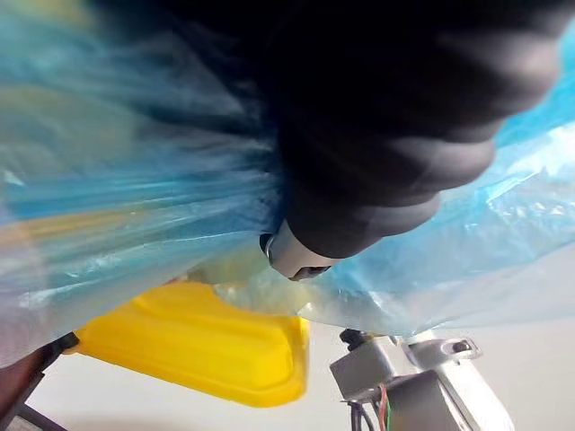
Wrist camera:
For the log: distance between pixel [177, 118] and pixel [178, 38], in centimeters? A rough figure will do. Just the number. 2
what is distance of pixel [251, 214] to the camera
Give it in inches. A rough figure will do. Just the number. 4
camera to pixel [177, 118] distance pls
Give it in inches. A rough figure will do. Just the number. 3
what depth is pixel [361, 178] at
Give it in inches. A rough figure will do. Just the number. 3
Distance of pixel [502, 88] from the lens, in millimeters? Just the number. 48
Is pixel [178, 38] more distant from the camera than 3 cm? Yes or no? Yes
